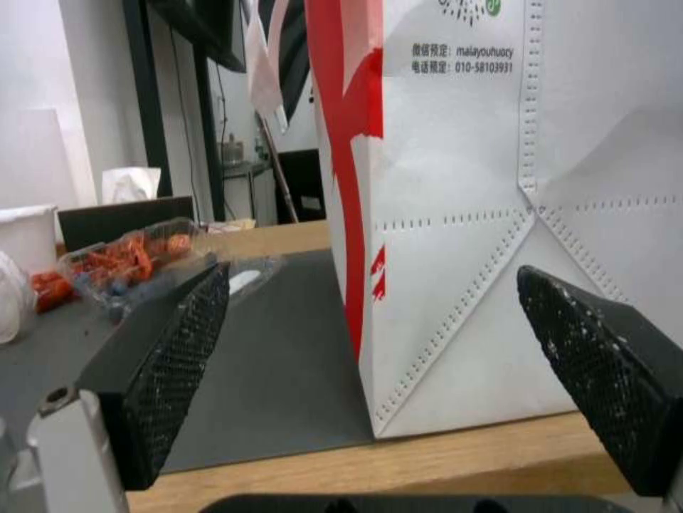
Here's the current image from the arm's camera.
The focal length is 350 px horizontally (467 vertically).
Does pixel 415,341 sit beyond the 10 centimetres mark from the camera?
Yes.
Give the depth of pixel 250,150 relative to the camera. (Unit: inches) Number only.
100.4
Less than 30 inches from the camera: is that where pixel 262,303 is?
Yes.
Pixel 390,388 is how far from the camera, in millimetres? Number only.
187
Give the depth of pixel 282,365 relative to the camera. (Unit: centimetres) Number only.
28.4
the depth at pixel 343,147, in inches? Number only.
8.2
